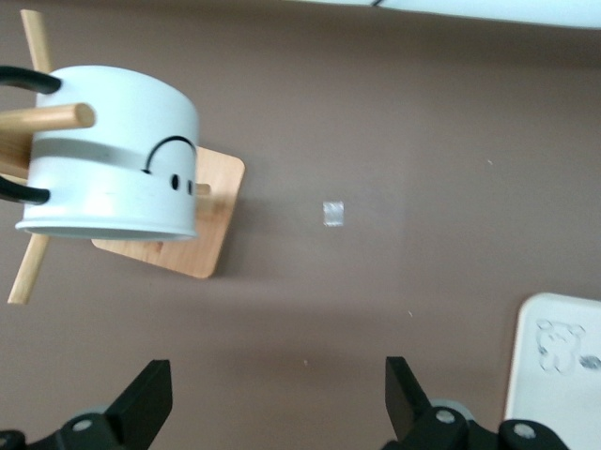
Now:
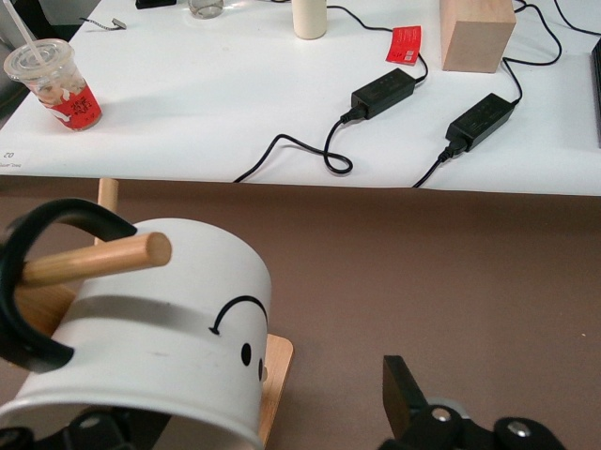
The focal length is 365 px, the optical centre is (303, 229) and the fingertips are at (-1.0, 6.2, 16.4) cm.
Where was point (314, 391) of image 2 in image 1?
[262, 199]
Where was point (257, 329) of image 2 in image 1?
[185, 161]
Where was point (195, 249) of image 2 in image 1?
[121, 97]
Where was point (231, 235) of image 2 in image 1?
[153, 80]
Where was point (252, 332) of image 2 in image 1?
[180, 164]
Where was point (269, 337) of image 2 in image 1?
[222, 157]
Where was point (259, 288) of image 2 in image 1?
[185, 126]
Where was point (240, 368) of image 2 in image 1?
[171, 193]
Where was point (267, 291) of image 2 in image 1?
[193, 127]
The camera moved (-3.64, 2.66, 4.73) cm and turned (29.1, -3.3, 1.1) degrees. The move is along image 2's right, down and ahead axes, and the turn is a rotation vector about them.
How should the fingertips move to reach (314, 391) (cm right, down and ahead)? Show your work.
Same point in image 1: (262, 199)
Lens distortion: small
Corrected for the turn = (262, 199) rotated by (-29.1, 3.3, -1.1) degrees = (282, 395)
Disparity in x = 282 - 314 = -32 px
Pixels from centre = 282 - 303 = -21 px
Depth = (focal length · move right - pixels from centre · move ahead) / disparity = (365 · (-3.64) - (-21) · 4.73) / (-32) = (-1328.6 - (-99.33)) / (-32) = -1229.27 / (-32) = 38.4 cm
Right of the camera ≈ 1.1 cm
Down from the camera ≈ 17.2 cm
Offset = (right, down, depth) - fingertips = (1.1, 17.2, 38.4) - (-1.0, 6.2, 16.4) = (2.1, 11.0, 22.0) cm
Between the fingers? no
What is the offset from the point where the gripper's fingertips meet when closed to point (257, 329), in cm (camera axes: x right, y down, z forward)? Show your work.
Same point in image 1: (185, 161)
Lens distortion: small
Corrected for the turn = (185, 161) rotated by (-29.1, 3.3, -1.1) degrees = (205, 353)
Disparity in x = 205 - 257 = -52 px
Pixels from centre = 205 - 303 = -98 px
Depth = (focal length · move right - pixels from centre · move ahead) / disparity = (365 · (-3.64) - (-98) · 4.73) / (-52) = (-1328.6 - (-463.54)) / (-52) = -865.06 / (-52) = 16.6 cm
Right of the camera = (x - centre x) · depth / focal length = (257 - 303) · 16.6 / 365 = -2.1 cm
Down from the camera = (y - centre y) · depth / focal length = (329 - 229) · 16.6 / 365 = 4.5 cm
Offset = (right, down, depth) - fingertips = (-2.1, 4.5, 16.6) - (-1.0, 6.2, 16.4) = (-1.1, -1.7, 0.2) cm
Between the fingers? maybe
